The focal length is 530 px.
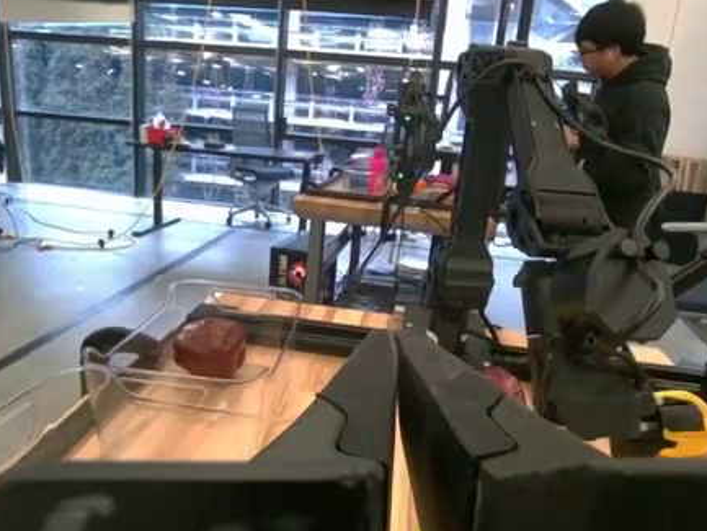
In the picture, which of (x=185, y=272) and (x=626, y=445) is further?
(x=185, y=272)

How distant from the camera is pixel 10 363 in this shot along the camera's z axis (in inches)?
89.60

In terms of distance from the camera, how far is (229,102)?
15.140 feet

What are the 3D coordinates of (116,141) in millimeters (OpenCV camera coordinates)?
(-2186, -1145, 4833)

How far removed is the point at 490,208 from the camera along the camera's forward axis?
655mm

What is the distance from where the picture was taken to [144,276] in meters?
3.408

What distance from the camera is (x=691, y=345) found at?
2361 mm

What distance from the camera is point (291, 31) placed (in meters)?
4.406

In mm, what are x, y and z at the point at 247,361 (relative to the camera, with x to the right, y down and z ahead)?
(-142, 128, 705)

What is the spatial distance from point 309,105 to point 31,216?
8.268 feet

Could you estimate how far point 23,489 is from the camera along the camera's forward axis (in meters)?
0.035

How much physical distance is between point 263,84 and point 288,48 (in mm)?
365

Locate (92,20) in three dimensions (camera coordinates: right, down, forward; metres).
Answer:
(-2.319, -2.174, 4.616)

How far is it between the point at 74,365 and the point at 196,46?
3.240m

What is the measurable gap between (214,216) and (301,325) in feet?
13.779

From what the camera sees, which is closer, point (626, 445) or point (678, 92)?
point (626, 445)

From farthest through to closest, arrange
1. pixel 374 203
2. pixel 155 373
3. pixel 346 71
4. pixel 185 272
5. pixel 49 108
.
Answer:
pixel 49 108 > pixel 346 71 > pixel 185 272 > pixel 374 203 > pixel 155 373

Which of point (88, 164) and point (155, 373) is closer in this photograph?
point (155, 373)

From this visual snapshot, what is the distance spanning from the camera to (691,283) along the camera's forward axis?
66.0 centimetres

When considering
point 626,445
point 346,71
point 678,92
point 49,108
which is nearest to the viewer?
point 626,445

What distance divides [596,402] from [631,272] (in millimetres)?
103

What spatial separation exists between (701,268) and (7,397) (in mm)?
2296

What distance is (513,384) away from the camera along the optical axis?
22.90 inches
